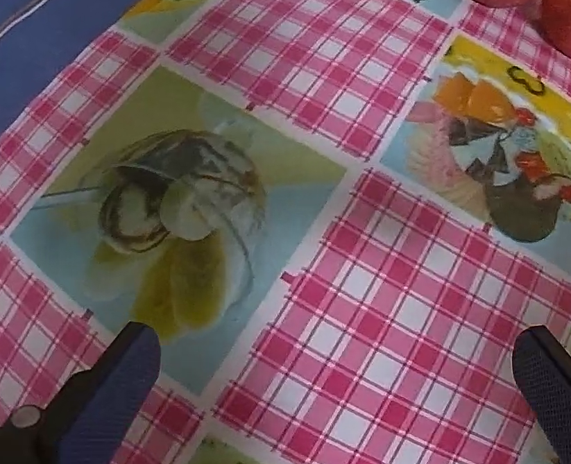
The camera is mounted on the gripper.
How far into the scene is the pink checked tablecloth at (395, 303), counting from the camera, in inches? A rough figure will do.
7 inches
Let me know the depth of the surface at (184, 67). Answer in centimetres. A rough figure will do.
20 centimetres
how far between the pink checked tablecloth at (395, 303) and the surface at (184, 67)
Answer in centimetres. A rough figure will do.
15 centimetres
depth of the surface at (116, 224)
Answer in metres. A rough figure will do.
0.17 metres
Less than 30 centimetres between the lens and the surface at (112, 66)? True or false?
True
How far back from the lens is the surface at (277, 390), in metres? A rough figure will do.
0.15 metres
